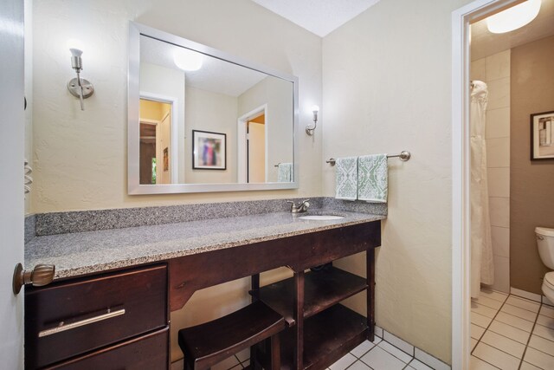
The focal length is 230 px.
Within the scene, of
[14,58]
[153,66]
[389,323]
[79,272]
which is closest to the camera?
[14,58]

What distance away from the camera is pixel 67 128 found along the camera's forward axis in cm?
108

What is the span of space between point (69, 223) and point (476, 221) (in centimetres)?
294

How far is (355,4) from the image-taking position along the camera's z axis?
168cm

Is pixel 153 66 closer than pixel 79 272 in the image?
No

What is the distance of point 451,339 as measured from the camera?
4.33 ft

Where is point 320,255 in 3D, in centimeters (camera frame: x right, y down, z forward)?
(24, 38, 127)

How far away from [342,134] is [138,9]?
4.99 ft

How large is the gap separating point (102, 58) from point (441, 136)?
1.86m

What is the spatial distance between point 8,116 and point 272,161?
1406 mm

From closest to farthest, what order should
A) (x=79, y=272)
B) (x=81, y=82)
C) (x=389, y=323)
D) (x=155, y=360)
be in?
1. (x=79, y=272)
2. (x=155, y=360)
3. (x=81, y=82)
4. (x=389, y=323)

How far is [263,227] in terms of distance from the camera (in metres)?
1.19

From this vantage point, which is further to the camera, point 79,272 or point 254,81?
point 254,81

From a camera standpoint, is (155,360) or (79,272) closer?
(79,272)

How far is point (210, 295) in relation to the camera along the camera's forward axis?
4.71ft

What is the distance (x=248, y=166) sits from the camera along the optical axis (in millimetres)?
1646

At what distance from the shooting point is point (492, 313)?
1963mm

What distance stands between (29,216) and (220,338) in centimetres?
93

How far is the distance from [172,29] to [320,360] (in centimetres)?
208

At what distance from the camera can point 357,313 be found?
70.1 inches

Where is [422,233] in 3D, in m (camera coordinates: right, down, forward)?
(0.91, 0.30, 1.45)

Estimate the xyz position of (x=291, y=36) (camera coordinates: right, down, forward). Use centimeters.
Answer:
(11, -117, 185)

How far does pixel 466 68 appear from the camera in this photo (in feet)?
4.21
